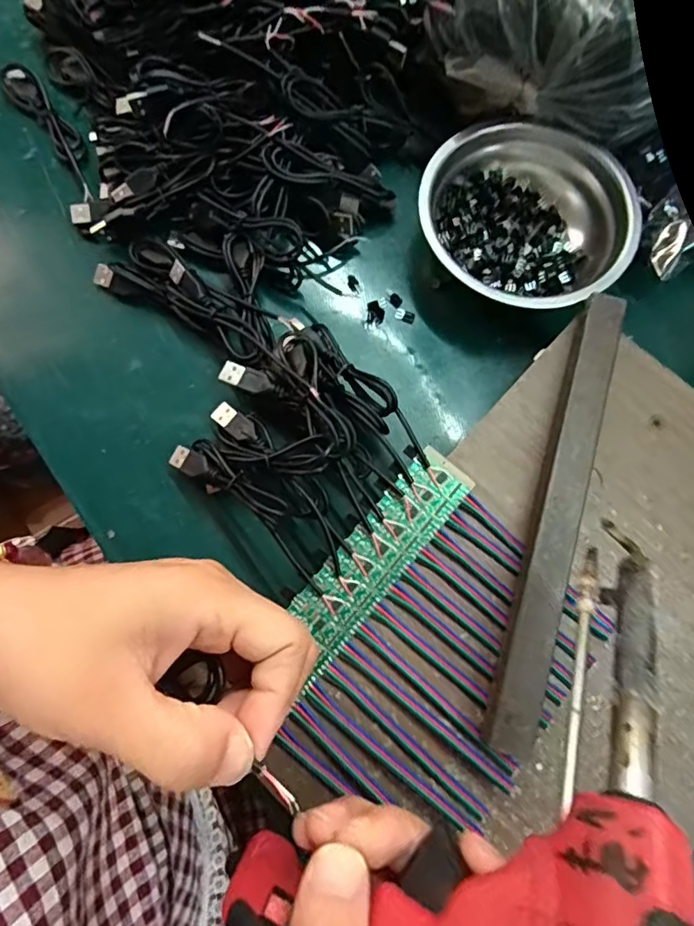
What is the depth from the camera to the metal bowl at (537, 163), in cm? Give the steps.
Opposite edges: (418, 215), (641, 215)
True span parallel to the image plane: about 14.0 cm
Apparent span = 641 - 418 = 223 px
Focal length: about 530 px
Distance from the camera = focal length * true span / apparent span = 530 * 14.0 / 223 = 33.3 cm
